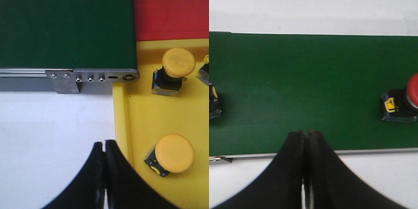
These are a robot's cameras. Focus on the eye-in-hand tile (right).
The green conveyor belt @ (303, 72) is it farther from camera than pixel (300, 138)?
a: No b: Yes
b
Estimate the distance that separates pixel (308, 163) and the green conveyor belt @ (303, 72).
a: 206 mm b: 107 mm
a
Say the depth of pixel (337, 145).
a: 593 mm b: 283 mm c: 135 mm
b
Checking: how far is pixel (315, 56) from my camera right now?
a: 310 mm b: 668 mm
a
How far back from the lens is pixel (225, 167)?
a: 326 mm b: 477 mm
a
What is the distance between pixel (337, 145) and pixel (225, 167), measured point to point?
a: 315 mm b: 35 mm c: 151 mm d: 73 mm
c
